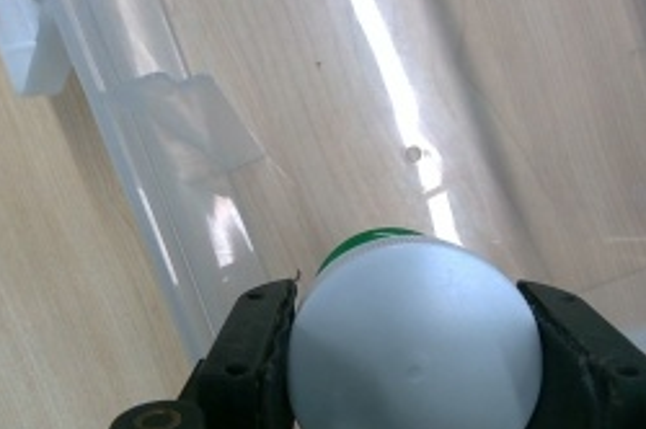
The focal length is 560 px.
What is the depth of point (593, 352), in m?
0.076
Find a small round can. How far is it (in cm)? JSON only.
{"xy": [409, 373], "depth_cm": 8.4}
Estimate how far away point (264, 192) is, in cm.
21.2
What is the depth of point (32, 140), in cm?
21.0
